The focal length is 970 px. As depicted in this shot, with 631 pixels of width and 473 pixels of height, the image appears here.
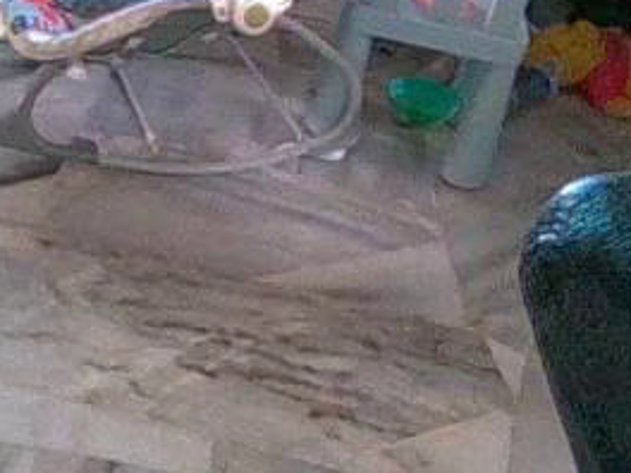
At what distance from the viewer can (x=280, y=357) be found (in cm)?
125.1

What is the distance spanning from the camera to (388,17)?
5.031 ft

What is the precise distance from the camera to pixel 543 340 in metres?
0.108

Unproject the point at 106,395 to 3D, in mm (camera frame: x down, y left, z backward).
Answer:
(187, 245, -1126)

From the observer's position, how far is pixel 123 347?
1193 millimetres

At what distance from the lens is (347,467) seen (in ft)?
3.722

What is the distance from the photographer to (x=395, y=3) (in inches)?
60.45

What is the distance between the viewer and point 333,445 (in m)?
1.155

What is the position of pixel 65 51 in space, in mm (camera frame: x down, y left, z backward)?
(-270, 363, -1379)

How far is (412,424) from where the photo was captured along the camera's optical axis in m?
1.216

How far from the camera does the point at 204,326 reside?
1.262 meters
